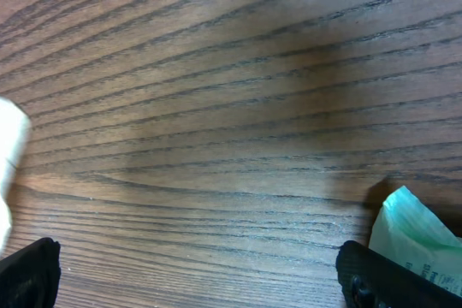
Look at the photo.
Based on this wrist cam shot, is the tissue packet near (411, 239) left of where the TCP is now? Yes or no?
No
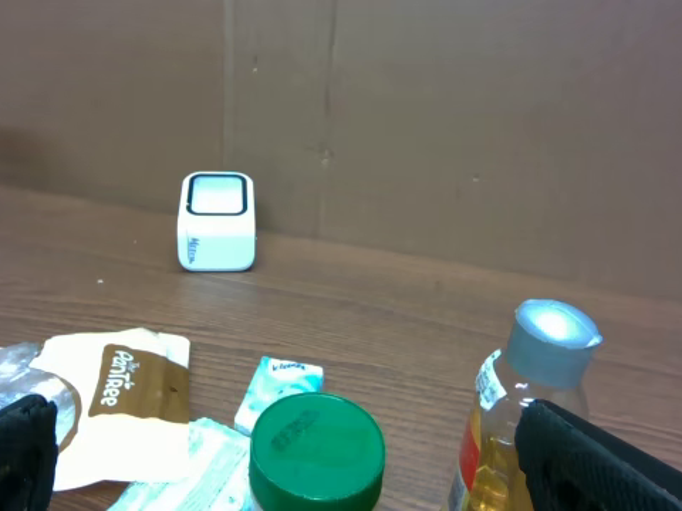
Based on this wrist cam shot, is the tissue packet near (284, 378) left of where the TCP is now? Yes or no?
Yes
